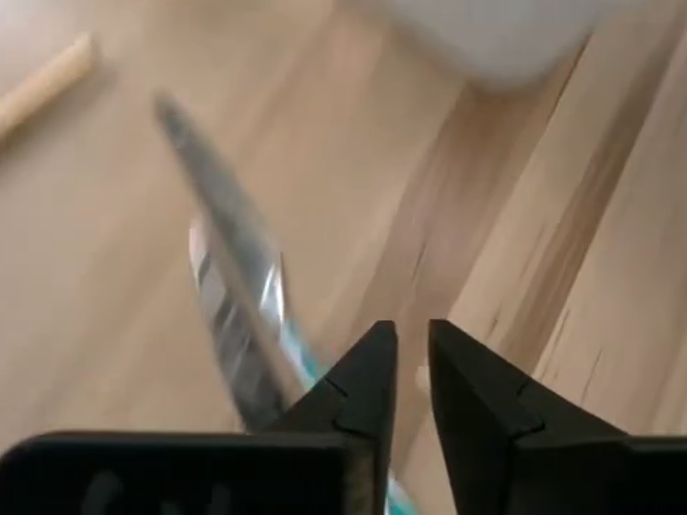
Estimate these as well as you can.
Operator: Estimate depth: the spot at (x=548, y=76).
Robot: 225 mm.
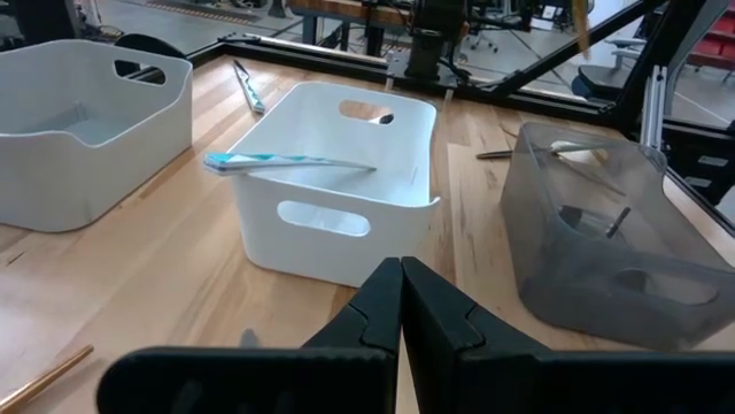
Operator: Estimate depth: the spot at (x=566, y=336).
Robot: 259 mm.
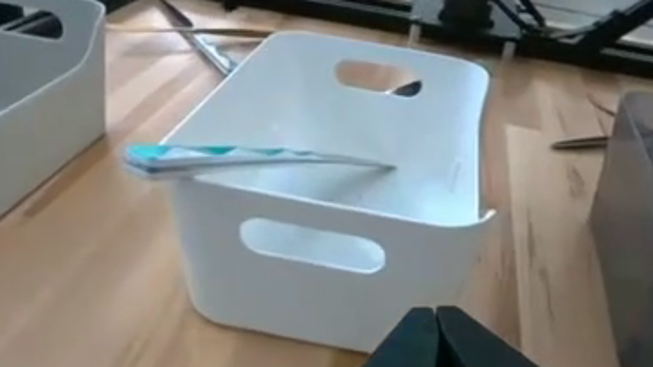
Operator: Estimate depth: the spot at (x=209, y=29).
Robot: 624 mm.
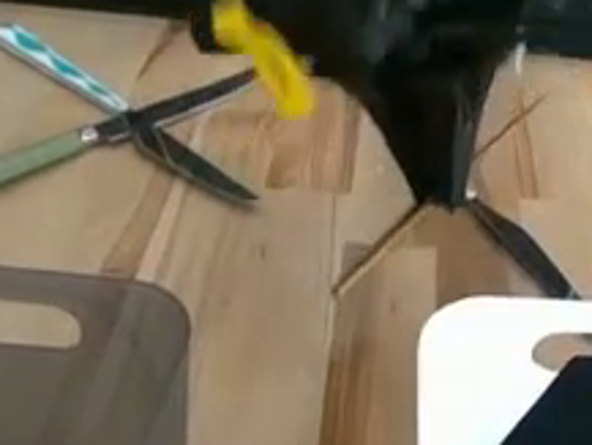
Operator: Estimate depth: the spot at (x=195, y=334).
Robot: 390 mm.
